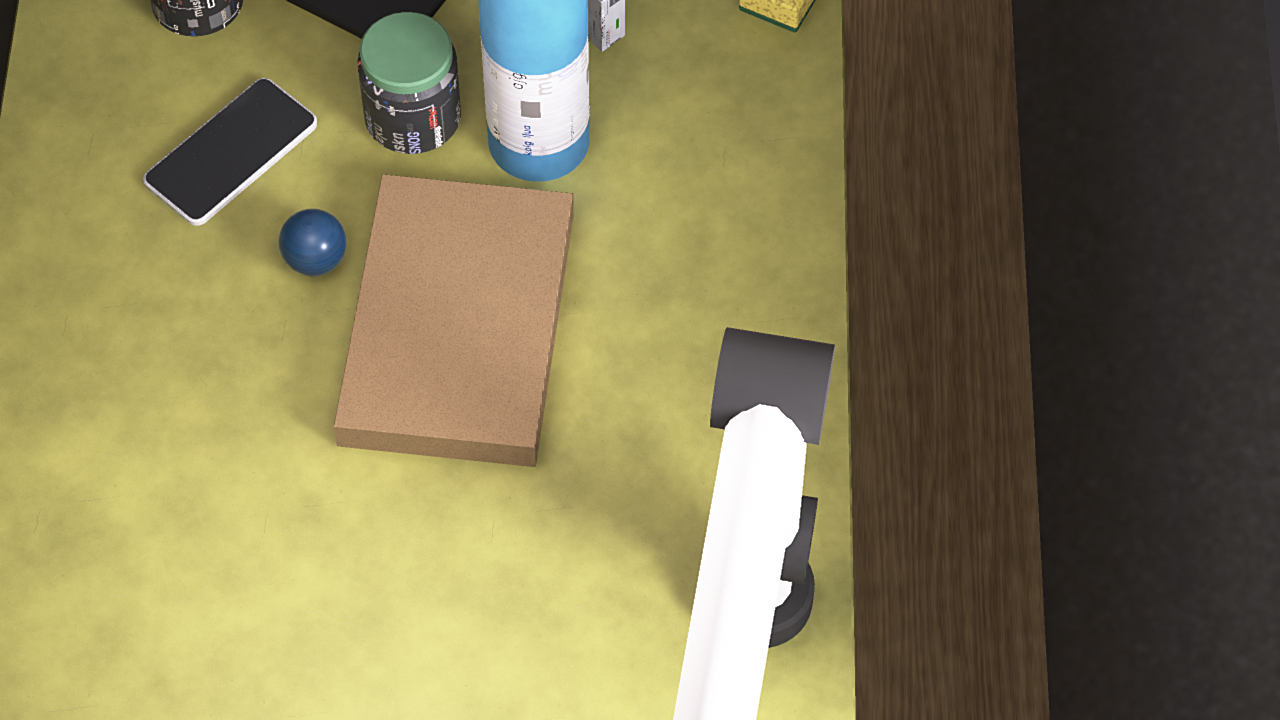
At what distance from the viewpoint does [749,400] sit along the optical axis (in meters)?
1.84

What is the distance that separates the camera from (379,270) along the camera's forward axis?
2.38 metres

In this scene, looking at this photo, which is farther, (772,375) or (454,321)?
(454,321)

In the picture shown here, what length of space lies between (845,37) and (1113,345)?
91.9 centimetres

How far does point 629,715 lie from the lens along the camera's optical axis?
87.56 inches

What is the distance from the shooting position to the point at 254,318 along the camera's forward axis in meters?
2.40

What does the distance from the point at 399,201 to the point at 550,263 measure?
141mm

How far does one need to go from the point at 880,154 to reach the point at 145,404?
1.29 m

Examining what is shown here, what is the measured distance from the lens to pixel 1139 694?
2.50 metres

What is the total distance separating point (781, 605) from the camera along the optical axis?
7.327 feet

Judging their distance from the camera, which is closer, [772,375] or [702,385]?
[772,375]

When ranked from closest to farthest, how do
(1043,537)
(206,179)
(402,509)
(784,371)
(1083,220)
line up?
(784,371), (402,509), (206,179), (1083,220), (1043,537)

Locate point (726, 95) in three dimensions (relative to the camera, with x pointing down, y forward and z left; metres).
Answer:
(-0.231, 2.518, -0.076)

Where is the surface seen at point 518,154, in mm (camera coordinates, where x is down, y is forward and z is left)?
(-174, 2440, 103)

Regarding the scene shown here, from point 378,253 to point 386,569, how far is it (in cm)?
27.7

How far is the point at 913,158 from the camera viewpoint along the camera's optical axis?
341.5 centimetres

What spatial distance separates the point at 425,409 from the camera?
91.28 inches
